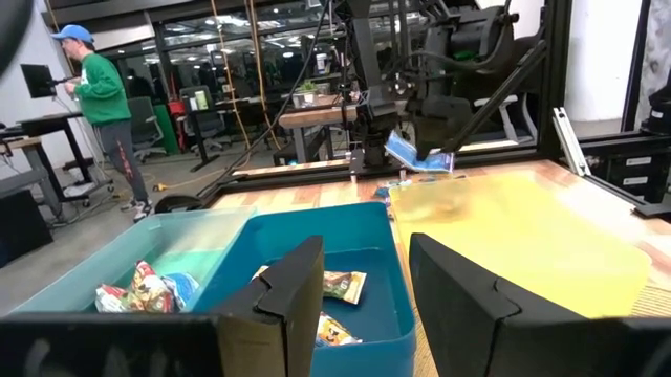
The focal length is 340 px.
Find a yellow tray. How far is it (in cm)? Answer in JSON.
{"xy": [493, 216], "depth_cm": 50.4}
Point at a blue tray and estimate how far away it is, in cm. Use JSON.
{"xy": [352, 225], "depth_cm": 47.1}
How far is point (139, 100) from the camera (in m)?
4.403
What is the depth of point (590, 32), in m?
2.831
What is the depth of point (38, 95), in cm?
355.2
